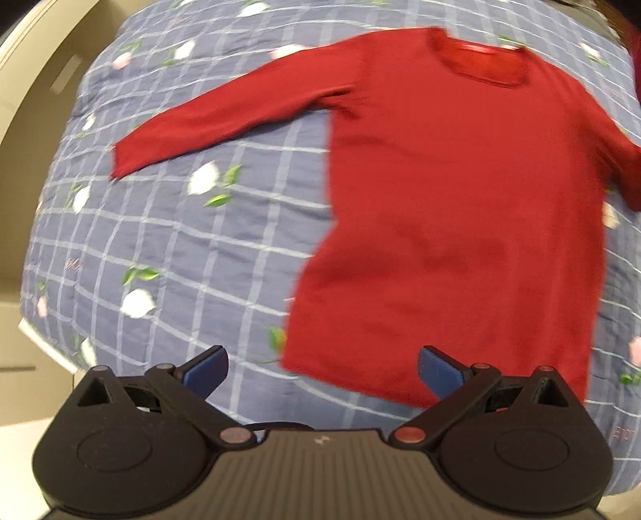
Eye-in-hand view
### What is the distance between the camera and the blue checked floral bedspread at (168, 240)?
36.7 centimeters.

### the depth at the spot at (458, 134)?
31.1 centimeters.

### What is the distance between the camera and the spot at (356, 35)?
36.0 centimeters.

